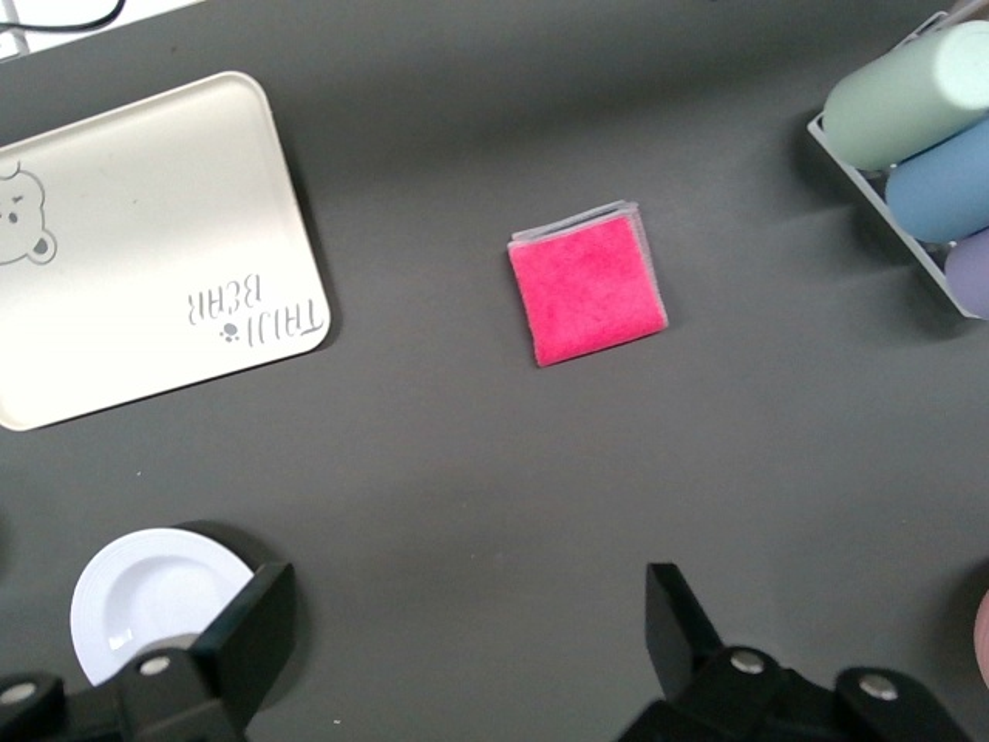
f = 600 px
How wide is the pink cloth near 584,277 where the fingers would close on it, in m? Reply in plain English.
The real-world width of the pink cloth near 584,277 is close to 0.117 m.
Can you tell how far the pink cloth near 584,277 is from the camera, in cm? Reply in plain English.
From the lens, the pink cloth near 584,277 is about 53.1 cm away.
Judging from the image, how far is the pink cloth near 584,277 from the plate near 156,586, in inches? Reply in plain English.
The Euclidean distance from the pink cloth near 584,277 to the plate near 156,586 measures 21.4 in.
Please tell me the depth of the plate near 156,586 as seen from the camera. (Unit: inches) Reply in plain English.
The plate near 156,586 lies at roughly 24.5 in from the camera.
